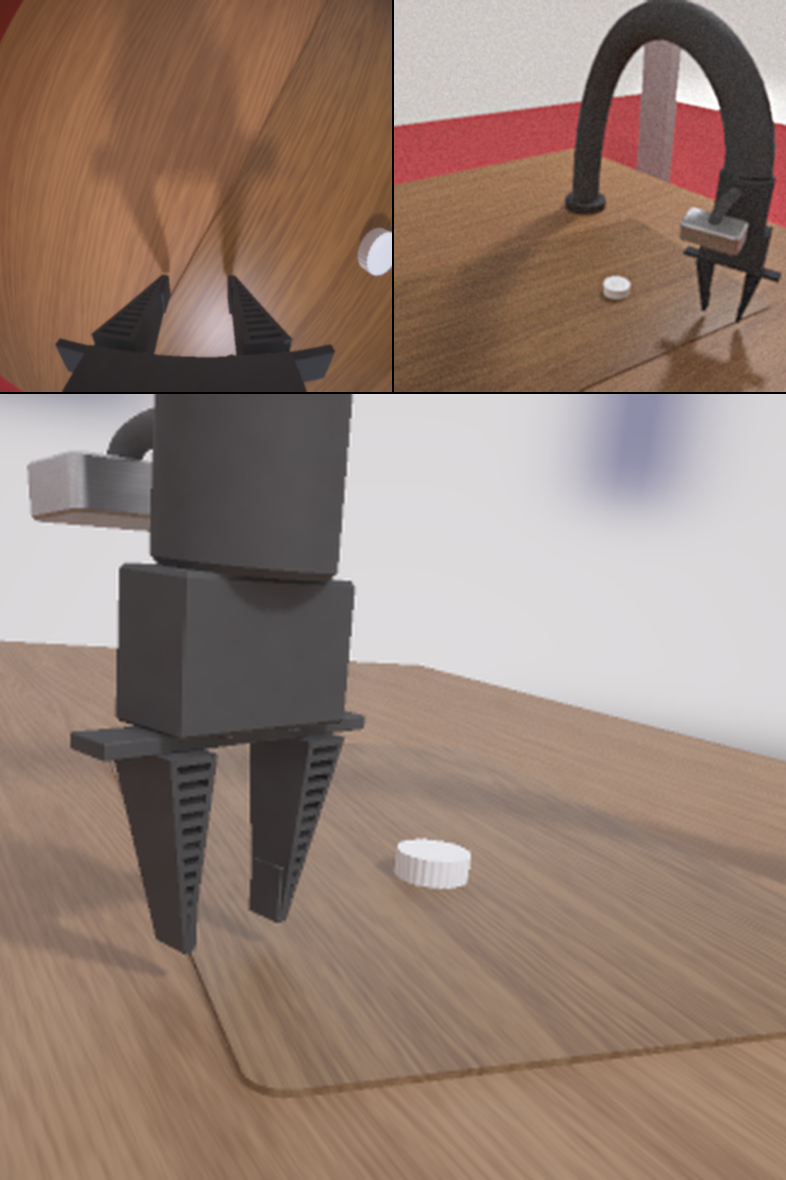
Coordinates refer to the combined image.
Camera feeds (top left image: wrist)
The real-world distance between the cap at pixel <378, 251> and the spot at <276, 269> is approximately 9.1 centimeters.
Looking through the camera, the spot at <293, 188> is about 16.0 centimeters away.
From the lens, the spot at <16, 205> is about 17.4 centimeters away.
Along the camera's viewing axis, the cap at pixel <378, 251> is 15.0 centimeters out.
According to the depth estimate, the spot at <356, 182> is 15.7 centimeters from the camera.
